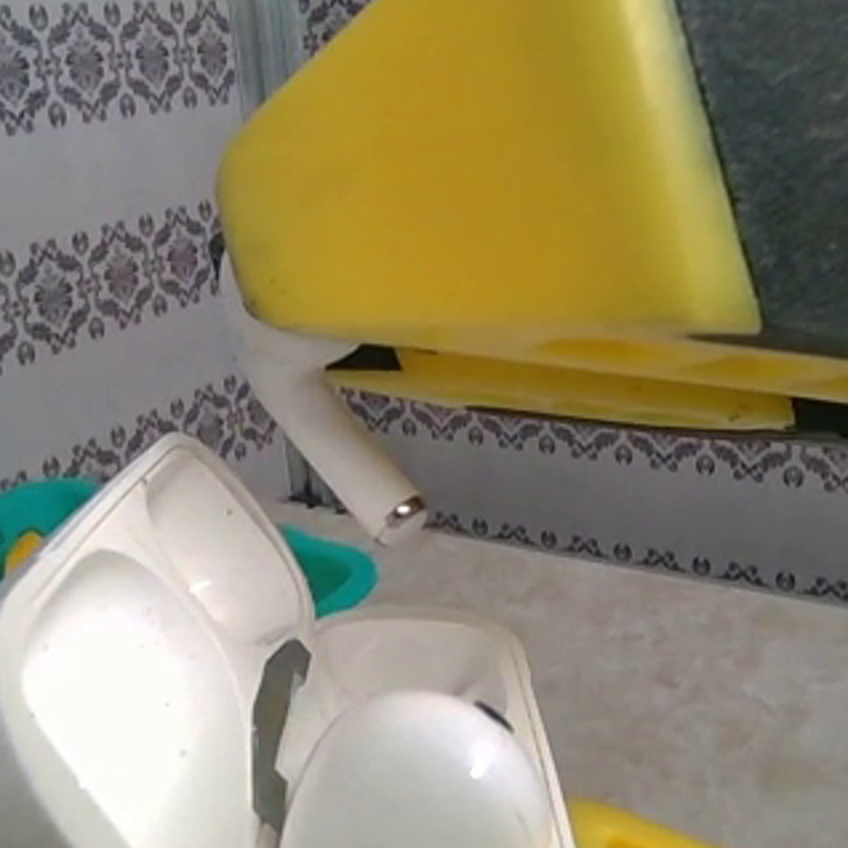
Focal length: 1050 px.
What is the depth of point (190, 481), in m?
0.091
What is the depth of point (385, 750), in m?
0.062
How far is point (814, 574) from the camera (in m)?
0.712
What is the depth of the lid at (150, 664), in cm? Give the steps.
Actual size ≈ 2.3 cm
Endpoints: (49, 543), (279, 819)
Apparent size = √((279 - 49)² + (819 - 543)²) = 359 px
Distance = focal length · actual size / apparent size = 1050 · 2.3 / 359 = 6.7 cm
